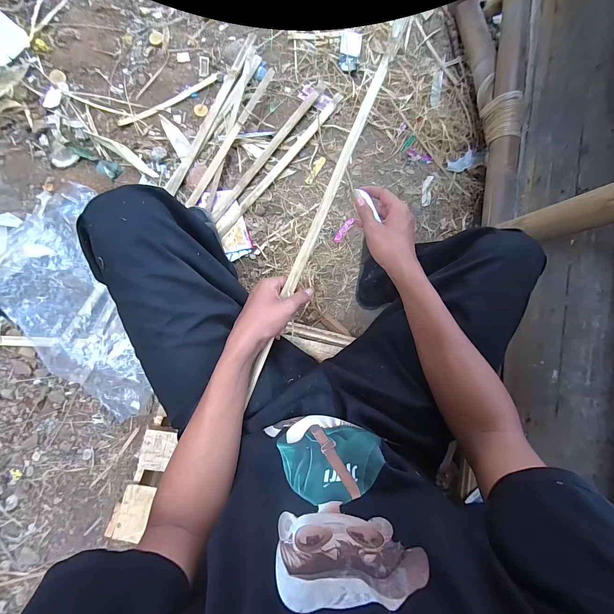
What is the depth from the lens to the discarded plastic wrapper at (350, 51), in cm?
87.4
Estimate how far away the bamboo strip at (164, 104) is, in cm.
82.8
